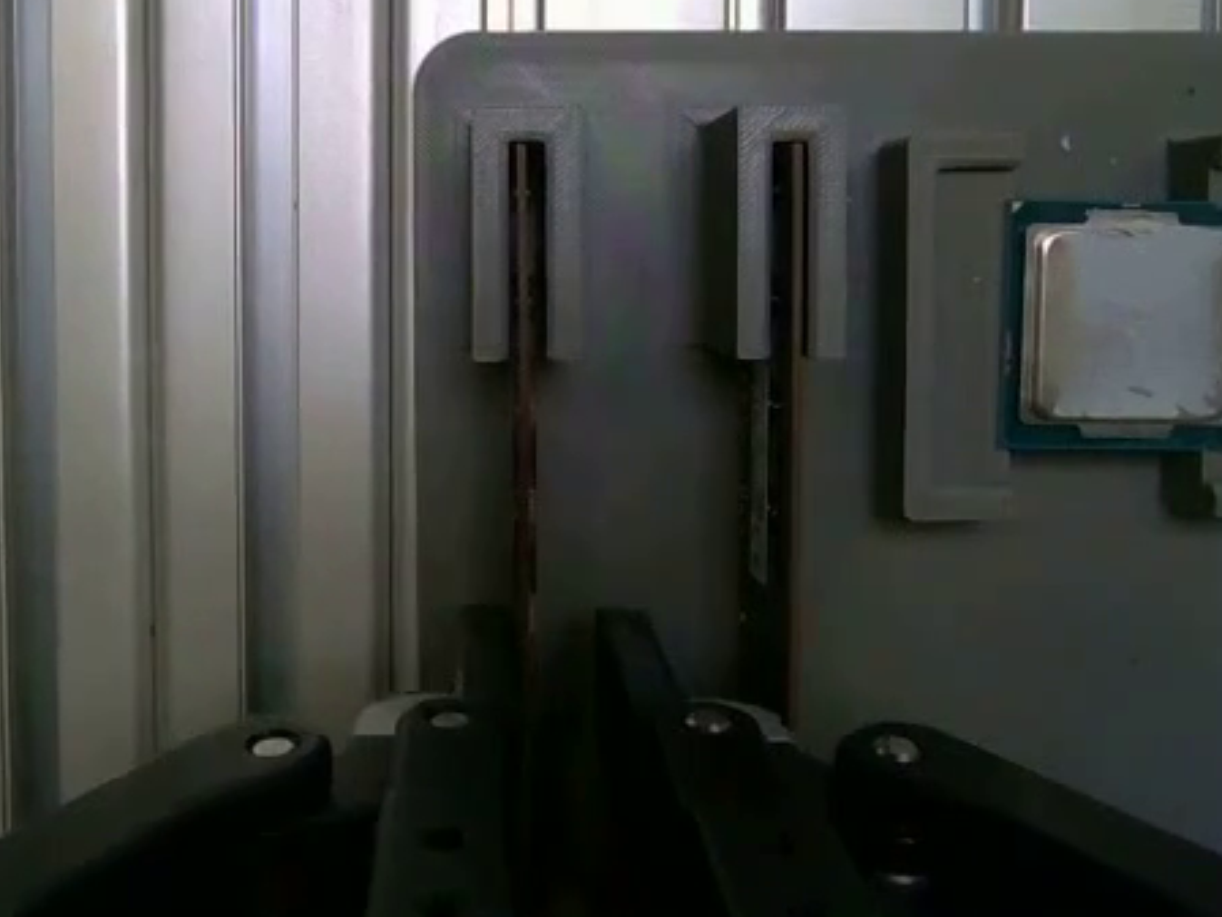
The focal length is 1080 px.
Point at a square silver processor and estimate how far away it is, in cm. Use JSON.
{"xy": [1133, 292], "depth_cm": 15.6}
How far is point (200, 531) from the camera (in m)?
0.177
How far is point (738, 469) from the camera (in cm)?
16.8
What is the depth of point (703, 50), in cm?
16.8
